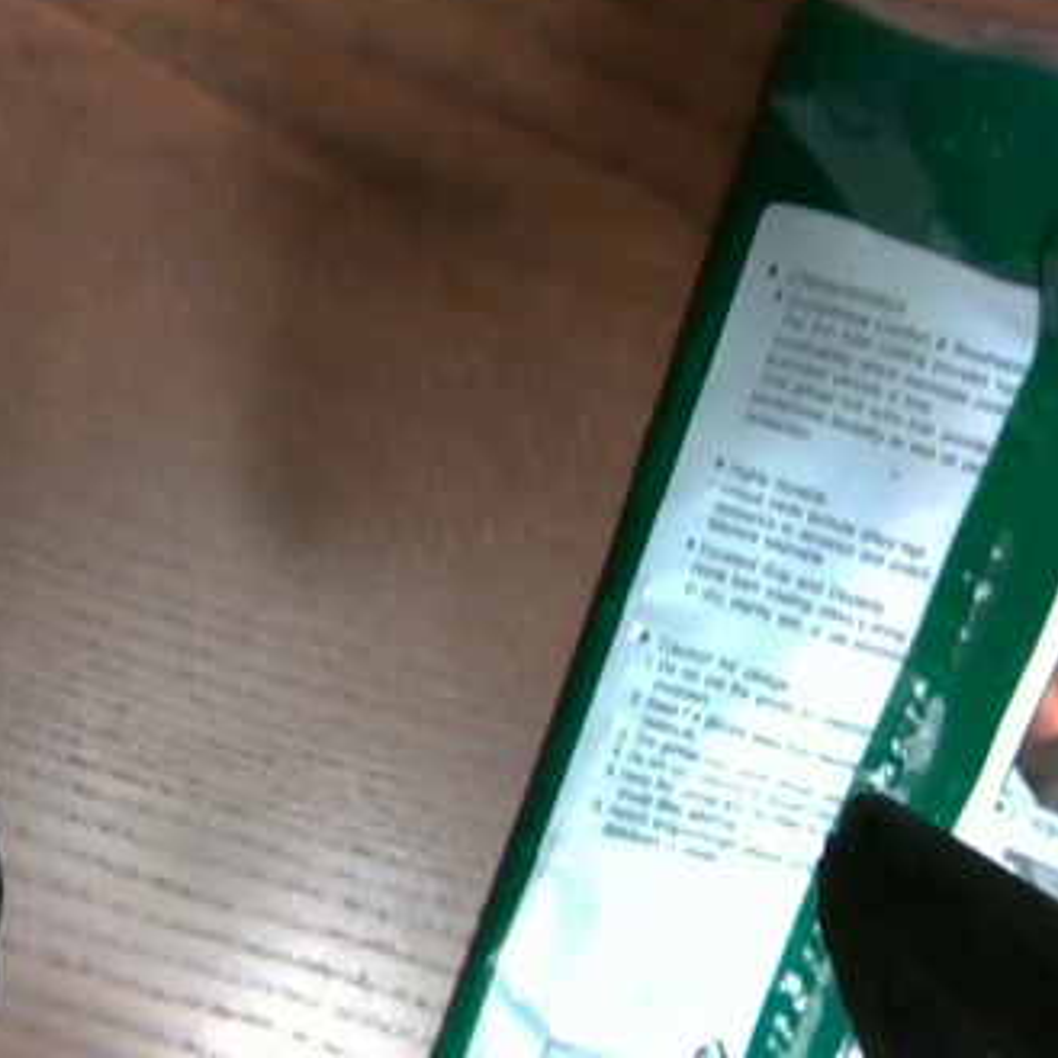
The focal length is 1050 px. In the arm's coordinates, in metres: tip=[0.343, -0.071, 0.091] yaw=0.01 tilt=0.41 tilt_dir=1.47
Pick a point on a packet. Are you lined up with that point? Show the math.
Packet: pixel (1014, 554)
Where the gripper would land: (371, 630)
Error right in the image: about 0.110 m
Error up in the image: about 0.018 m
Image right, in the arm's axes = (cos(yaw), sin(yaw)) = (cos(0.01), sin(0.01)) = (1.000, 0.010)
Image up, in the arm's axes = (-sin(yaw), cos(yaw)) = (-0.010, 1.000)
Move = error right * image right + error up * image up = 0.110 * (1.000, 0.010) + 0.018 * (-0.010, 1.000) = (0.110, 0.019) m
Target = tip + move = (0.343, -0.071) + (0.110, 0.019) = (0.453, -0.052) m
Distance to move = sqrt(0.110^2 + 0.019^2) = 0.112 m
Lined up (within 0.02 m)? 0.112 >= 0.02, so no
